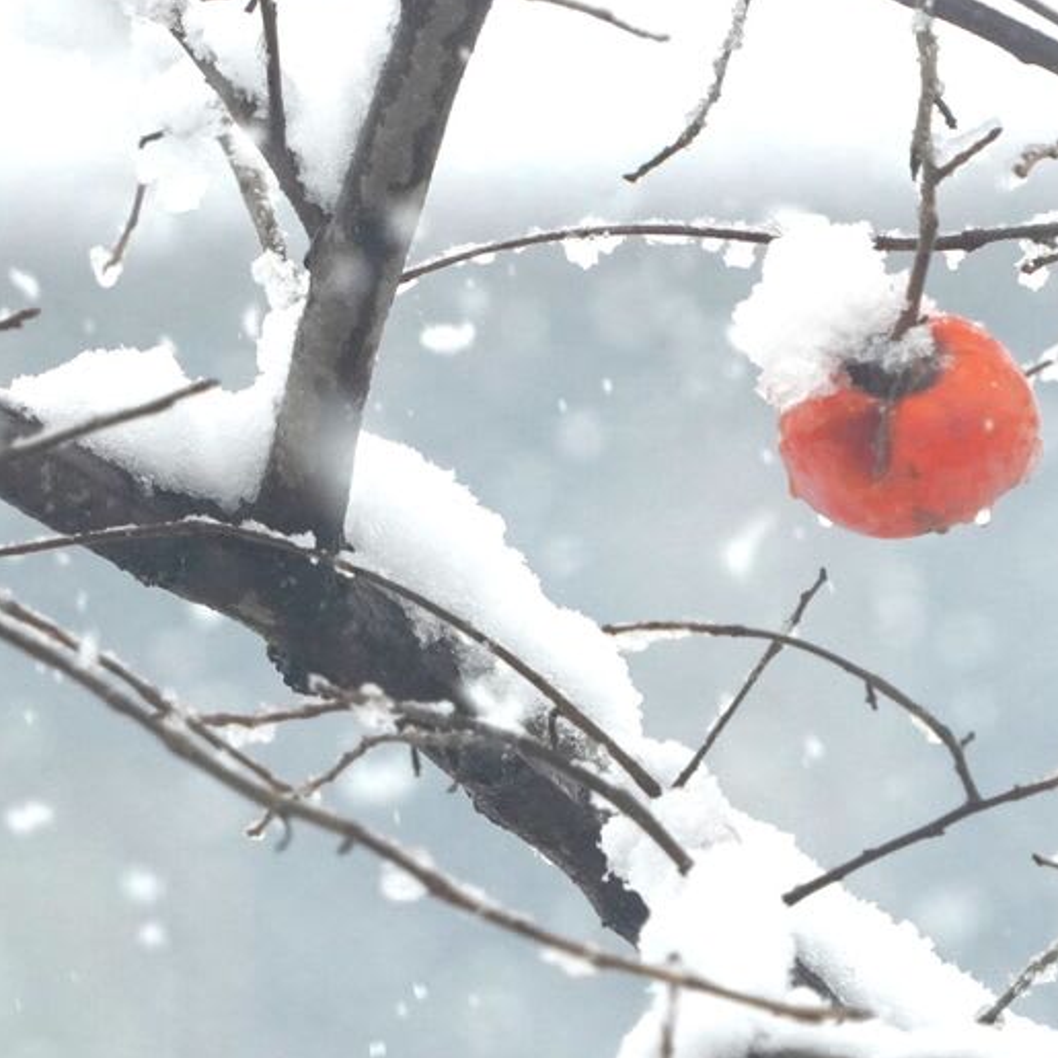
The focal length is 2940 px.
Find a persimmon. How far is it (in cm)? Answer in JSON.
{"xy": [915, 436], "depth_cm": 75.0}
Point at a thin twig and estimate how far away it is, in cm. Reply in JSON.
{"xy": [732, 233], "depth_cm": 82.1}
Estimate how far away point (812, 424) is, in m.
0.763
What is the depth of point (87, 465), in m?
0.785
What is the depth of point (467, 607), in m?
0.829
